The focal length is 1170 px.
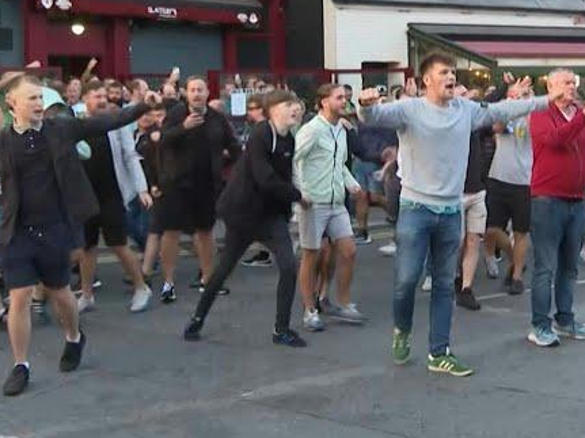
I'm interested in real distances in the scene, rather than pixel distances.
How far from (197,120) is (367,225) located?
5201 mm

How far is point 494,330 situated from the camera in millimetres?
8632

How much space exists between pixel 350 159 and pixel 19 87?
5.89 meters

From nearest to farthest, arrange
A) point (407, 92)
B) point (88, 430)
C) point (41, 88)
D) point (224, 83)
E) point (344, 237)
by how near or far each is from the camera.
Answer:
point (88, 430) → point (41, 88) → point (344, 237) → point (407, 92) → point (224, 83)

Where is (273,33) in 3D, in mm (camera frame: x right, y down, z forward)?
(-378, -3694, 23204)

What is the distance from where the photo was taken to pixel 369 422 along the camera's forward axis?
6.22 metres

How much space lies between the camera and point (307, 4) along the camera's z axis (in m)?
23.1

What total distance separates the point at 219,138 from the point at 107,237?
1302 mm

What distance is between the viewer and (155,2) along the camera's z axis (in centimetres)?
2046

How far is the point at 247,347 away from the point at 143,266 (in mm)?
3119

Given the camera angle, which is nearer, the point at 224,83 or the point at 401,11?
the point at 224,83

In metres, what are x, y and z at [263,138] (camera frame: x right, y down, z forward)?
(-0.21, -0.58, 8.42)

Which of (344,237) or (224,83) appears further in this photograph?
(224,83)

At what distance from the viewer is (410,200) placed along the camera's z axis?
23.7ft

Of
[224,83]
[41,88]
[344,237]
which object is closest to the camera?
[41,88]

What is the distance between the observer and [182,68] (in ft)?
71.9

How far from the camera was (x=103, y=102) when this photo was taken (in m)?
9.60

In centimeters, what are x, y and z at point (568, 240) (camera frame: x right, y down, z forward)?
(187, 15, 794)

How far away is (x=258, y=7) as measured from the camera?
2278cm

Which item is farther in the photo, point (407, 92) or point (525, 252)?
point (407, 92)

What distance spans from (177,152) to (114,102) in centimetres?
394

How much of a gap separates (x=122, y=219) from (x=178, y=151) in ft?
2.55

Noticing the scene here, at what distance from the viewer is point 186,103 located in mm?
10100
